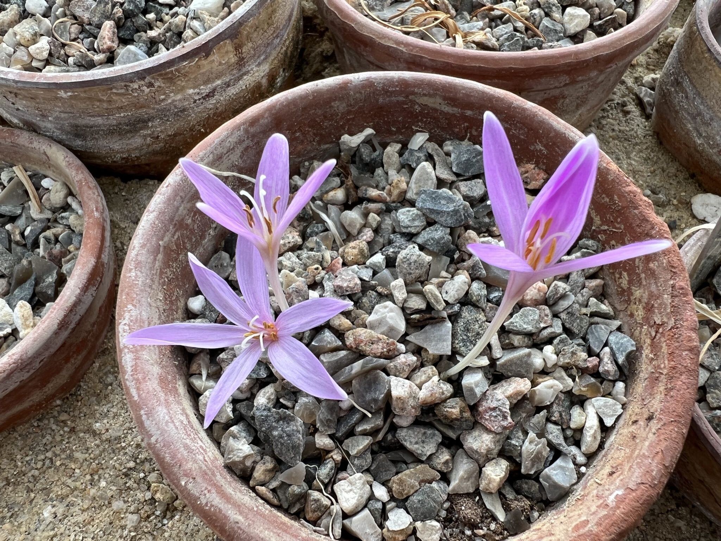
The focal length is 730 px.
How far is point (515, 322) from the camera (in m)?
0.281
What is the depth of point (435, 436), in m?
0.269
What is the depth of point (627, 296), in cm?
29.2
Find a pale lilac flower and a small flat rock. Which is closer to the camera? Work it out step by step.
Pale lilac flower: at (538, 222), depth ≈ 20.6 cm
Small flat rock: at (282, 432), depth ≈ 26.0 cm
Compare the depths: 20.6 < 26.0
Closer to the camera: pale lilac flower
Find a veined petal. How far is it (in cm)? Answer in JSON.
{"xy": [503, 183], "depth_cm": 21.4}
